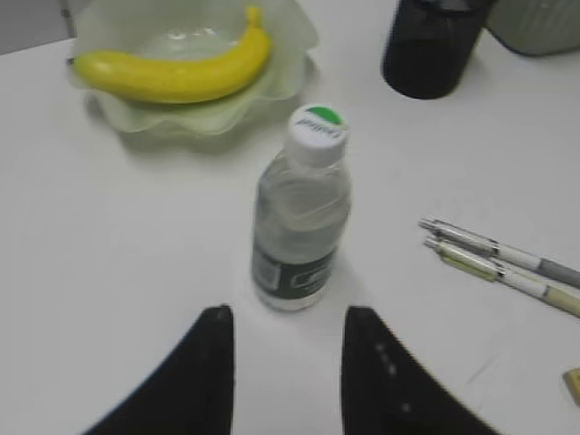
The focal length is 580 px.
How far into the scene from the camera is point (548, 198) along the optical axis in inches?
19.22

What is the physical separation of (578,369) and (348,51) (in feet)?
1.15

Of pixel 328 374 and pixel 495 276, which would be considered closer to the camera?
pixel 328 374

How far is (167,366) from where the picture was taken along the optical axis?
9.3 centimetres

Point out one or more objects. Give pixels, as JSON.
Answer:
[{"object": "water bottle", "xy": [301, 216]}]

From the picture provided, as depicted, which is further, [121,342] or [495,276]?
[495,276]

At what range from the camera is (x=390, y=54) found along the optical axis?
0.54 m

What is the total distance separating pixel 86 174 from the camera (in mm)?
477

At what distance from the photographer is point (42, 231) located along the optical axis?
17.55 inches

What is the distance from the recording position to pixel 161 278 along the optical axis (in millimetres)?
429

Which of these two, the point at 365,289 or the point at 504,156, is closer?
the point at 365,289

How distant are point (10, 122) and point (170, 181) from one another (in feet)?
0.52

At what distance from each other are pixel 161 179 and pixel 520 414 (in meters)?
0.32

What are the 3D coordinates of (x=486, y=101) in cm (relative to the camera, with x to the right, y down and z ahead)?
(18.4, -10.9, 54.7)

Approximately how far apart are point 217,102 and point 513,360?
1.055 feet

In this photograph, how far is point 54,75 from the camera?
0.54 meters

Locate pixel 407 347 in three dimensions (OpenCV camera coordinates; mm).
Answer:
(82, 90, 411)

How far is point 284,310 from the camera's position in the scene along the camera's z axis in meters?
0.42
